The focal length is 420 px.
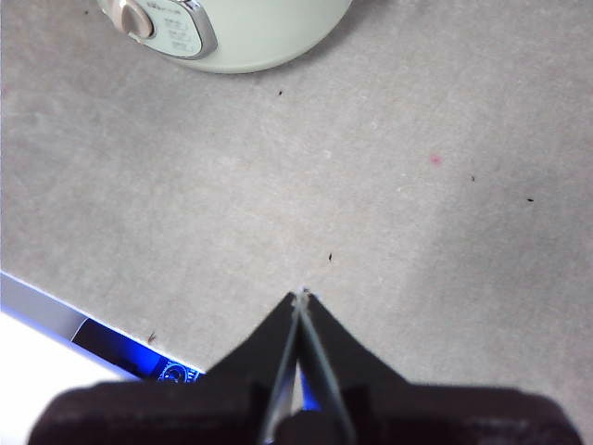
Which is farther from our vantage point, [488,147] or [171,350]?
[488,147]

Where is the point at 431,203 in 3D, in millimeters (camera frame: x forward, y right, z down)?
(374, 114, -16)

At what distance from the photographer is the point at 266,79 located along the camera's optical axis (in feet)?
1.333

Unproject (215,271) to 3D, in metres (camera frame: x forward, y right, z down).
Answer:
(0.362, -0.077, 0.043)

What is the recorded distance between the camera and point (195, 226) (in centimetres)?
37.1

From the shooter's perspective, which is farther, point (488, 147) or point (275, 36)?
point (488, 147)

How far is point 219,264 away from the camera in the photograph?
0.363 metres

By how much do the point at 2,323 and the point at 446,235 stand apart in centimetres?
38.6

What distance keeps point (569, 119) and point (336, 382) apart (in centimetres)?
41.6

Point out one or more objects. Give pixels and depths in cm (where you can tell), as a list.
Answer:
- blue light (140, 356)
- pot (251, 31): 33.3 cm

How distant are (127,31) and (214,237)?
0.176 metres

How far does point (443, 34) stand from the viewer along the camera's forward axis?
0.416 meters

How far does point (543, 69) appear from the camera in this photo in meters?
0.405

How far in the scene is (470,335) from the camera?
13.64 inches

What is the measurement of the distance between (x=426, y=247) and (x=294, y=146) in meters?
0.151

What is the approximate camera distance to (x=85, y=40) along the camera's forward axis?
1.360ft

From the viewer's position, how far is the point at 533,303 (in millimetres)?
352

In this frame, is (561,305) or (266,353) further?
(561,305)
